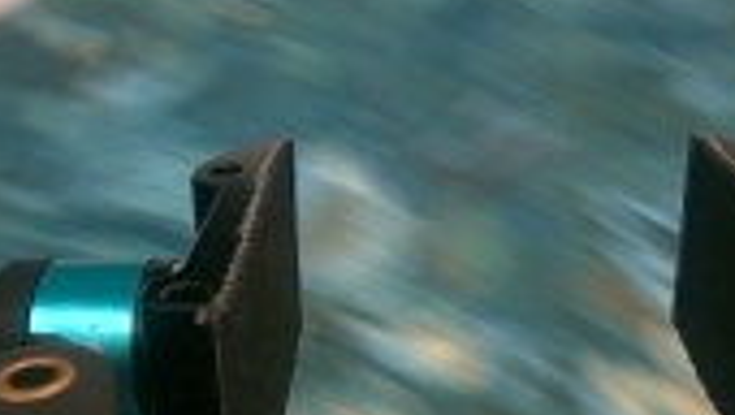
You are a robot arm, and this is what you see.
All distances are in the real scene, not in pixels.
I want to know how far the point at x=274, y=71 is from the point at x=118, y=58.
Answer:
roughly 0.044 m
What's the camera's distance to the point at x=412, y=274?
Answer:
roughly 0.187 m
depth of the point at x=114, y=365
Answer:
roughly 0.079 m
